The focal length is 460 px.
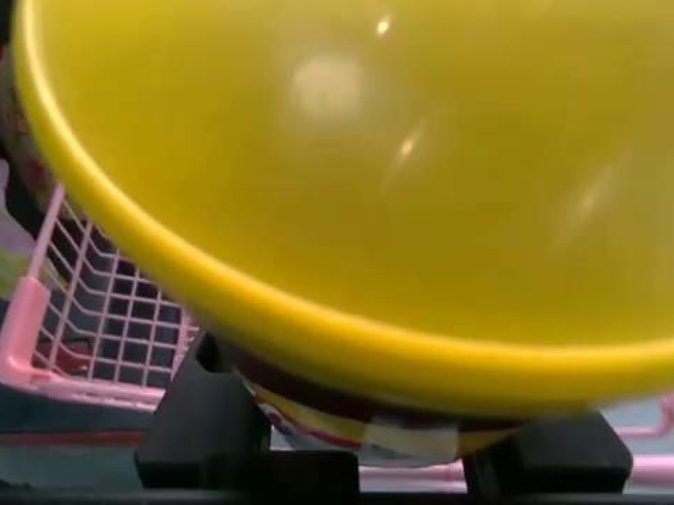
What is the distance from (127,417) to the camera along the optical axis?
0.855m

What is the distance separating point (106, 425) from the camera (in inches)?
33.06

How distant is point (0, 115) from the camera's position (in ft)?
1.644

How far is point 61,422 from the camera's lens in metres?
0.835
